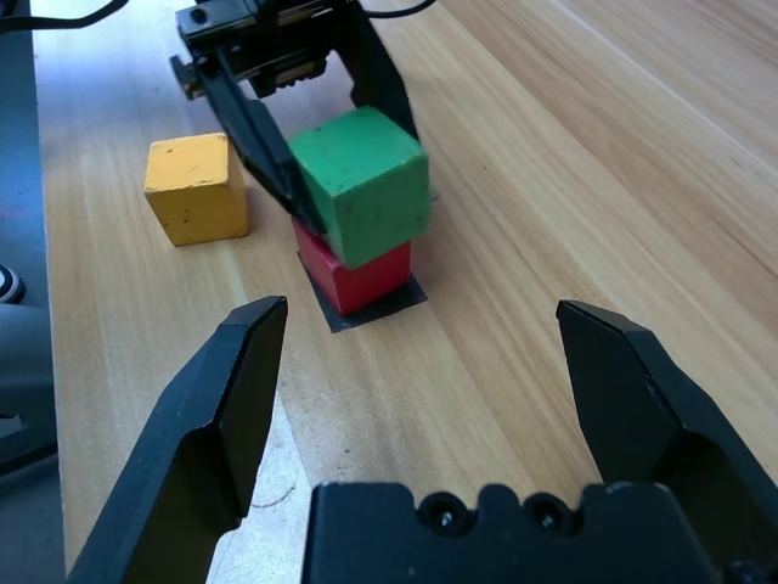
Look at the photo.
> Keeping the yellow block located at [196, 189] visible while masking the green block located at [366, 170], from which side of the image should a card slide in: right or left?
right
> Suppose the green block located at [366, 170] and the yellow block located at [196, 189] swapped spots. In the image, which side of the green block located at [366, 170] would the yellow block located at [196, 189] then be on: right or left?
right
